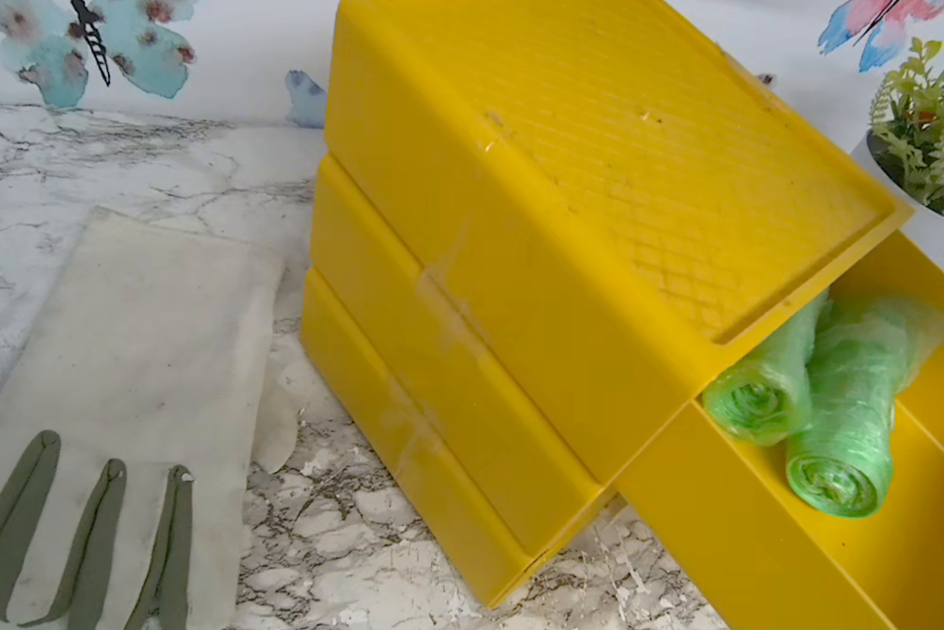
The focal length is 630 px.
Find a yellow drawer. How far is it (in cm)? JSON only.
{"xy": [513, 453], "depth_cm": 27.6}
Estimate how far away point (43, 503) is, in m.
0.32
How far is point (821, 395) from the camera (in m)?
0.26
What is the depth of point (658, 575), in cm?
40.5
